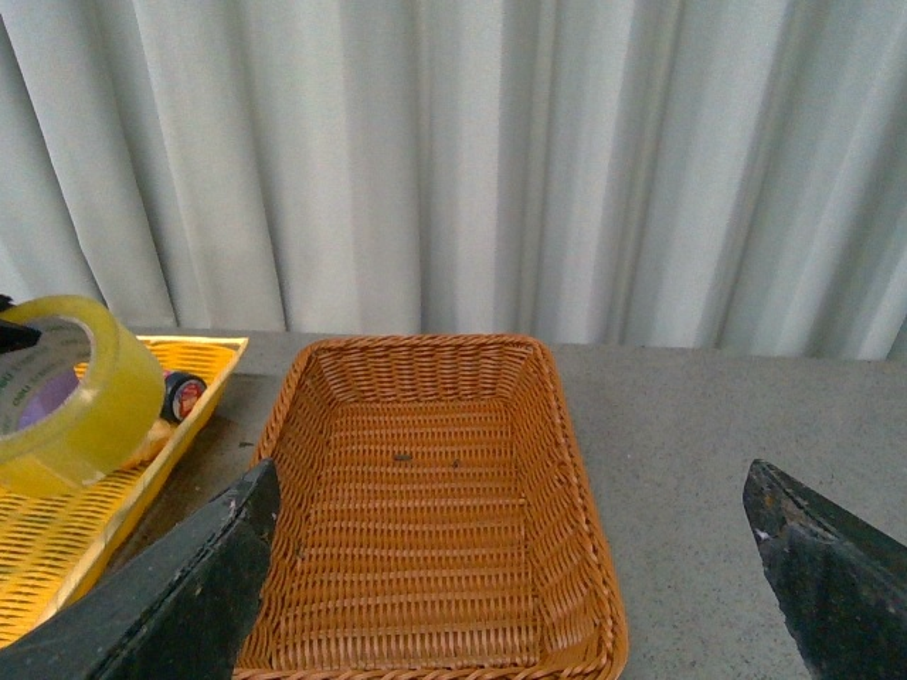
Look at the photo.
With 40 centimeters more along my pointing direction, would I still be short of the basket at [440, 551]?
No.
Give the lateral move that would center the gripper on the tape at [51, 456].
Roughly 21.7 centimeters left.
How far forward of the tool tip is the tape, along the tool axis?
It's 14.6 centimeters.
Which way, and how far, should the hand shift sideways to be centered on the basket at [440, 551]?
Best guess: 1.9 centimeters left.
